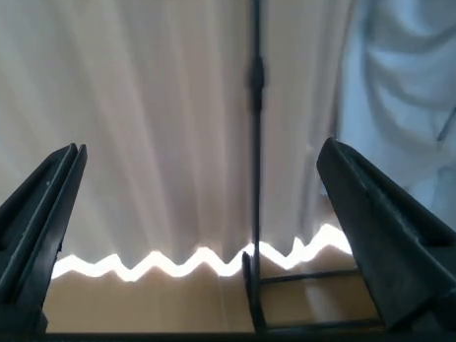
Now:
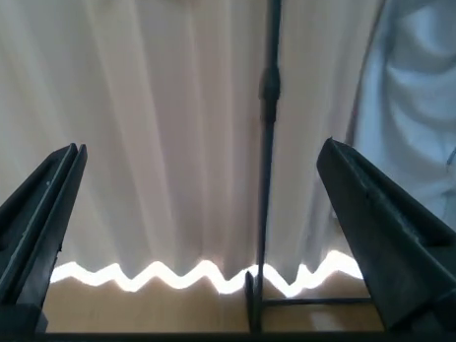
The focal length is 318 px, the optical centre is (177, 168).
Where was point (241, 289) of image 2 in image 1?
[240, 270]
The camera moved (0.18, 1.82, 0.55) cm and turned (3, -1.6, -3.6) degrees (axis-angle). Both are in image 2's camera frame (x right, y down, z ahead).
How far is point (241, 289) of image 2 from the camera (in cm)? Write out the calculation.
In image 1: (240, 270)
Lens distortion: small
With the camera's turn undone = (240, 270) rotated by (-3, 1.6, 3.6) degrees = (243, 293)
Shift in y = 293 - 289 = 4 px, too small to triangulate
Depth by eye ≈ 95.6 cm
